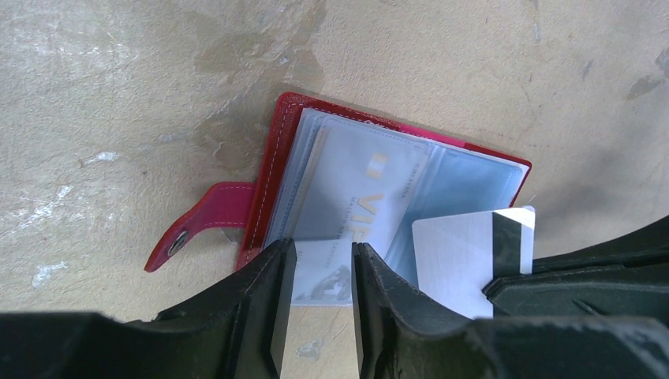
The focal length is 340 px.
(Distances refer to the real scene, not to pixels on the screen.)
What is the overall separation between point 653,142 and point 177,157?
33.5 cm

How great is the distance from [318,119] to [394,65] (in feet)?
0.144

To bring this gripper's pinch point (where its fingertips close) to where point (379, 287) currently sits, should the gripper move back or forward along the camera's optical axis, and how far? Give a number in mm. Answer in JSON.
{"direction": "back", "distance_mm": 58}

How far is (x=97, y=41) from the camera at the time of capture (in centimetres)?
10.6

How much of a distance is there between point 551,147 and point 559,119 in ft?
0.058

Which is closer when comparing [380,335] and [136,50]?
[380,335]

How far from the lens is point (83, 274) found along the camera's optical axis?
5.17 inches

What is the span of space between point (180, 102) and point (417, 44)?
102mm

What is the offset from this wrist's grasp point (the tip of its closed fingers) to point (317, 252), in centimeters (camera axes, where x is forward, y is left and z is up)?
(1.1, 0.3, -0.4)

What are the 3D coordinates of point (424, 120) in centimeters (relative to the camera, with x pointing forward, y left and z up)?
(16.8, -4.2, 3.6)

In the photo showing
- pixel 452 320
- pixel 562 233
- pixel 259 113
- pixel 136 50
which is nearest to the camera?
pixel 452 320

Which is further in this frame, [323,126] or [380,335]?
[323,126]

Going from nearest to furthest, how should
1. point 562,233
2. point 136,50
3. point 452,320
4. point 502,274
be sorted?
point 452,320 → point 136,50 → point 502,274 → point 562,233

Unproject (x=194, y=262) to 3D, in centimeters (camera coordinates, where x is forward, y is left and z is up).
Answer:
(14.8, 6.4, -3.1)

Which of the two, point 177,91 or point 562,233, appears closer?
point 177,91

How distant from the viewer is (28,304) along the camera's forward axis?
12.8 centimetres

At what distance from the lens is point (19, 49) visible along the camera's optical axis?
10.0cm

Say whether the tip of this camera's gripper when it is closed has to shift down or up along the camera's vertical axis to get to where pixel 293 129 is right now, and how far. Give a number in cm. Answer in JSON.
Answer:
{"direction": "up", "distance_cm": 5.0}

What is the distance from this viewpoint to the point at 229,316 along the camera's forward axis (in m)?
0.069

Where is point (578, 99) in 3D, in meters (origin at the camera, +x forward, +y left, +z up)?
(0.208, -0.148, 0.057)

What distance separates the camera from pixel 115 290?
13.9 cm

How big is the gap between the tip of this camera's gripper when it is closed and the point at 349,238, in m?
0.020

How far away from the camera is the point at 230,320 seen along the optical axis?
69 millimetres

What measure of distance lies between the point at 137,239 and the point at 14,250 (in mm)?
38

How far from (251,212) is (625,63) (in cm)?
24.6

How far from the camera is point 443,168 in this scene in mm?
173

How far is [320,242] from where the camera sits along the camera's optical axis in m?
0.158
